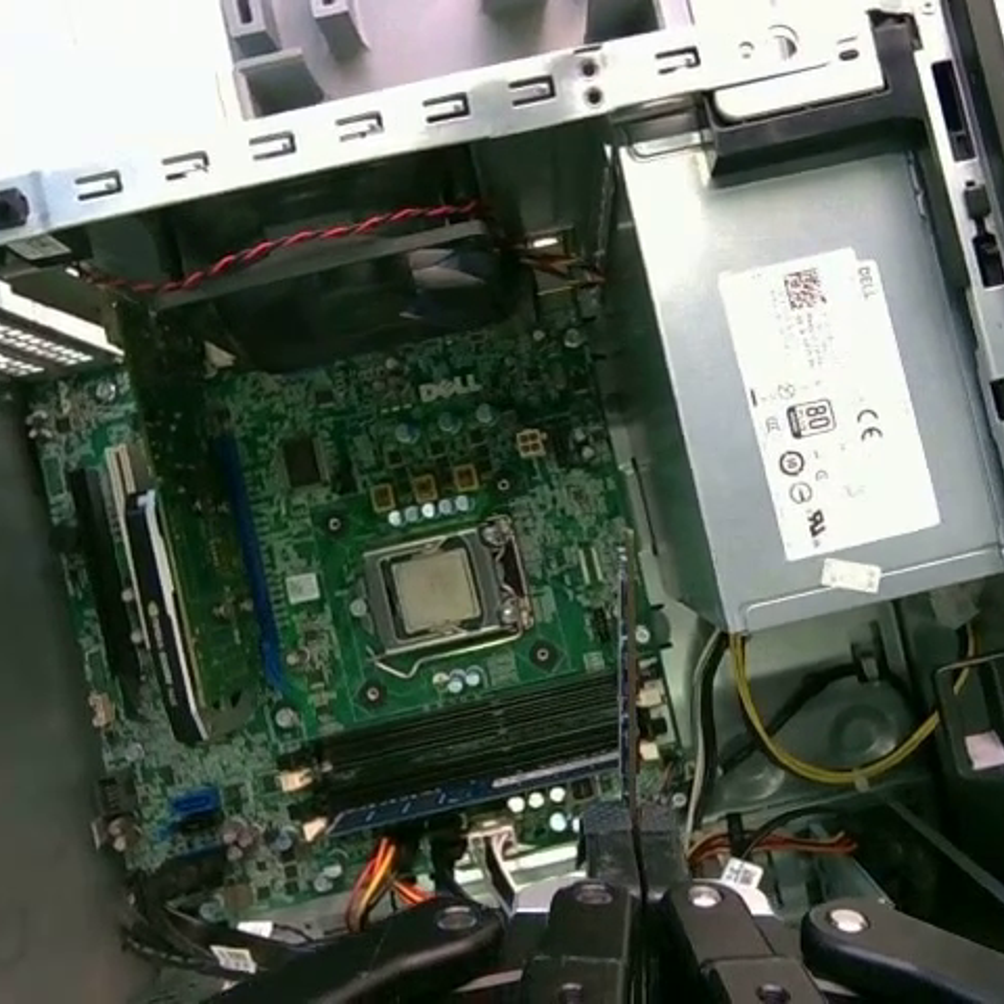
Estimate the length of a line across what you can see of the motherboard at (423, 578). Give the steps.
True size ≈ 24.1 cm
Endpoints: (78, 636), (631, 544)
Apparent size = √((631 − 78)² + (636 − 544)²) = 561 px
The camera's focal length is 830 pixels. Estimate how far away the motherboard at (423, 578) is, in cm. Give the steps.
Depth = focal length × true size ÷ apparent size = 830 × 24.1 ÷ 561 = 35.7 cm
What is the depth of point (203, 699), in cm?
28.4
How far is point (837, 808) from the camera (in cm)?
35.9
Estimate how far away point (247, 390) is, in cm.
35.8
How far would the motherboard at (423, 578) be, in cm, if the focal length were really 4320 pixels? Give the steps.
Depth = focal length × true size ÷ apparent size = 4320 × 24.1 ÷ 561 = 185.6 cm
